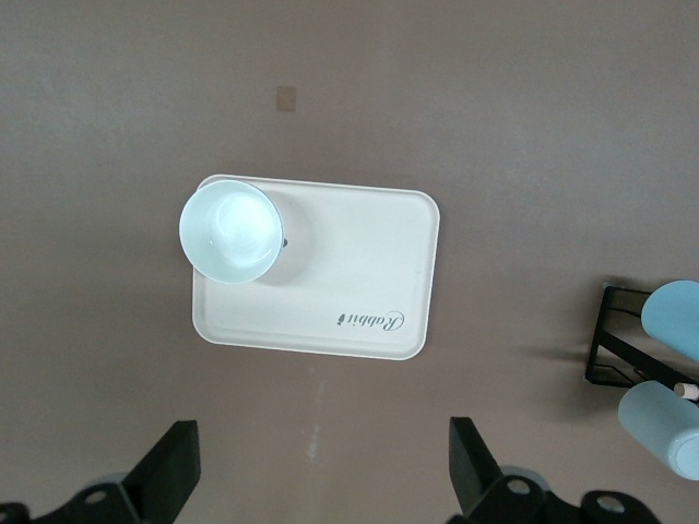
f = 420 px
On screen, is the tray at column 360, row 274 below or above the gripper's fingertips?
above
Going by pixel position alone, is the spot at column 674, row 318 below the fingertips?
no
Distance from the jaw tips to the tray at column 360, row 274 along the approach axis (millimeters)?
385 mm
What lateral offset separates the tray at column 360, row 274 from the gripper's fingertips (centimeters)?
2.0 cm to the right
